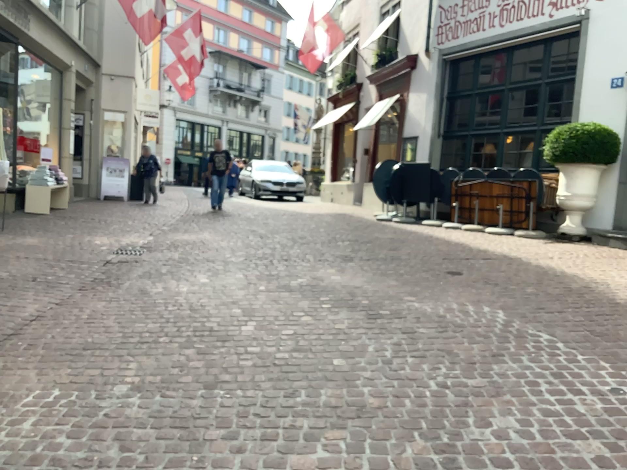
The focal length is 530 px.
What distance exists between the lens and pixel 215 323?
391 cm

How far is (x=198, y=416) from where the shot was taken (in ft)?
8.42

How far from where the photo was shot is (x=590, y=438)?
2377mm

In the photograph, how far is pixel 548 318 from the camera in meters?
4.05

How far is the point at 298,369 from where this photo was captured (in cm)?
310

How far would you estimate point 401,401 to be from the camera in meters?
2.72

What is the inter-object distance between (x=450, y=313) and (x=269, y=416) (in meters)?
2.09

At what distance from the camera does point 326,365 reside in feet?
10.4

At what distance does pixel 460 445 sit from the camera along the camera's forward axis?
2318 millimetres

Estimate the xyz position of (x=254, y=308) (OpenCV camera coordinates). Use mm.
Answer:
(-434, 592, 4262)

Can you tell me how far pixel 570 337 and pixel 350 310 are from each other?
1.59 meters

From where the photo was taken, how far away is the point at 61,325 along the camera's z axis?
152 inches

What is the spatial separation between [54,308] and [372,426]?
2961mm

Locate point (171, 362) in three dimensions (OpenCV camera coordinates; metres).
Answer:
(-0.84, 0.78, 3.21)

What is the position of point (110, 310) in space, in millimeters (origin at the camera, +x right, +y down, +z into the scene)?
(-1569, 599, 4172)

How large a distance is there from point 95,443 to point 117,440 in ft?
0.31

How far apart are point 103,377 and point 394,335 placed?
74.5 inches
